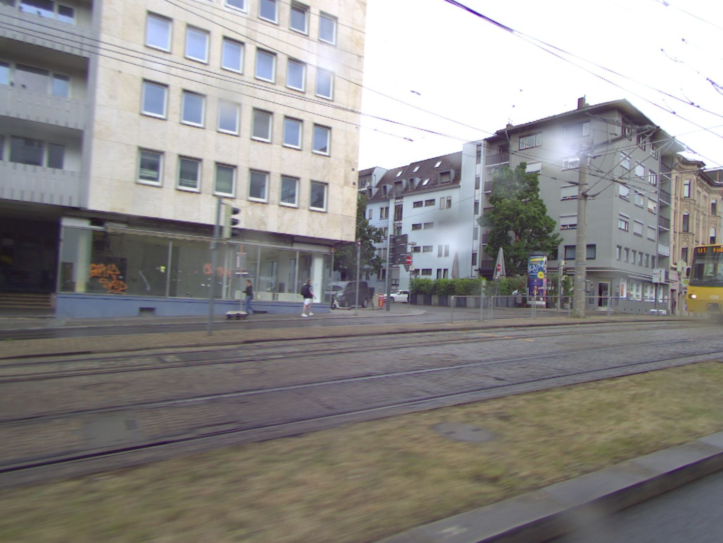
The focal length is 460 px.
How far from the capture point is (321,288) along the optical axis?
83.1 feet

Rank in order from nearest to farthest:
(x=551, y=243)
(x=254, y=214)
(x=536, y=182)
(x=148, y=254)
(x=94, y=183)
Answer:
(x=94, y=183) < (x=254, y=214) < (x=148, y=254) < (x=551, y=243) < (x=536, y=182)

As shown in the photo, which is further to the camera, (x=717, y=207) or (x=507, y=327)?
(x=717, y=207)

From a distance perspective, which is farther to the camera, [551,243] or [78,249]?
[551,243]

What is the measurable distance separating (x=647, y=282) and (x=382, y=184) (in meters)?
32.7

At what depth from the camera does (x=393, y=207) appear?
6000cm

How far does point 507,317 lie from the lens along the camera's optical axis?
17.1 meters

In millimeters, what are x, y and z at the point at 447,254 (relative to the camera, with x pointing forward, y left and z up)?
(52953, -9776, 1813)

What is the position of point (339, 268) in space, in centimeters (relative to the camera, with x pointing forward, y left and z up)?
(6986, 327, 44)

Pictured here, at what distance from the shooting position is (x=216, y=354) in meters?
8.59

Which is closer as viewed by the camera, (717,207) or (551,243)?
(551,243)

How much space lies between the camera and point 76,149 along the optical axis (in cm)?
1925

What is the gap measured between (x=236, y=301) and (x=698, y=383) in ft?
62.2

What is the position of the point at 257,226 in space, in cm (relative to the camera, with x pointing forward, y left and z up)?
(2178, 488, 202)

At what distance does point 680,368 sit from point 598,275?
38793 millimetres

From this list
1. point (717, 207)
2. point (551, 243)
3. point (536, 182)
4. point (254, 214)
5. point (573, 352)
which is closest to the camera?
point (573, 352)

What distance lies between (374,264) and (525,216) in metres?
20.8

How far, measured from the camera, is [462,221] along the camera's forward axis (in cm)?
5146

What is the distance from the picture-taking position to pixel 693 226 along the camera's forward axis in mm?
58506

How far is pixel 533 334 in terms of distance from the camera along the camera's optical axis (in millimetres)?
12052

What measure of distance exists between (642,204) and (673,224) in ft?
33.8

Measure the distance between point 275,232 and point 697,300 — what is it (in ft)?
65.2

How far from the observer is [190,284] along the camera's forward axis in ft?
86.7
